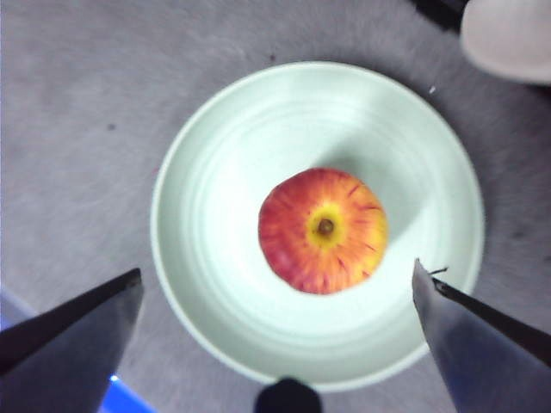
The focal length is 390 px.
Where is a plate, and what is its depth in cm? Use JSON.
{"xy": [223, 163], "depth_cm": 25.7}
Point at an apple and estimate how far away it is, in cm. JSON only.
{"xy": [324, 230], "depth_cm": 19.3}
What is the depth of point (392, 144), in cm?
24.8
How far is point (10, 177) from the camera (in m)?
0.287
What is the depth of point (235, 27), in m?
0.258
